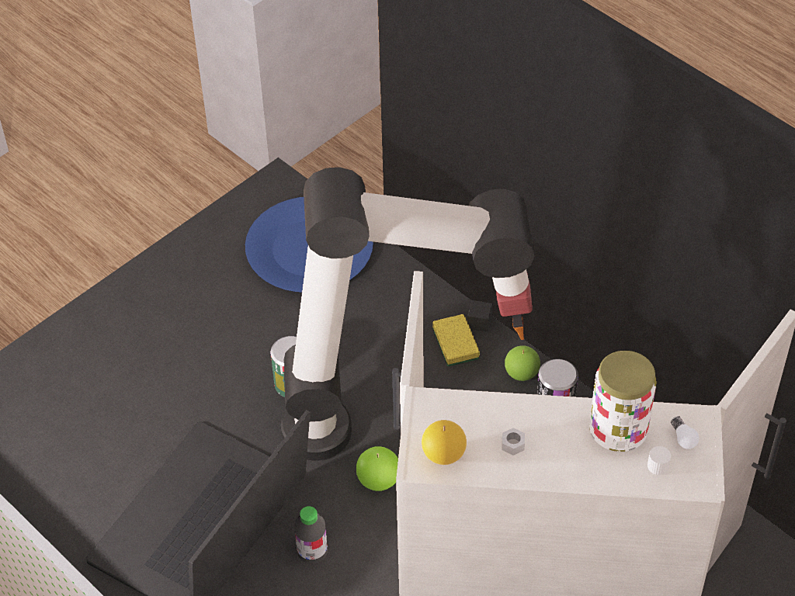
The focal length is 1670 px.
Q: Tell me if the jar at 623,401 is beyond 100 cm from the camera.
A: Yep.
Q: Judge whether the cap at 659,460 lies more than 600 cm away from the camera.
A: Nope.
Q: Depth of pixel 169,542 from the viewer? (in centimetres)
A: Roughly 302 cm.
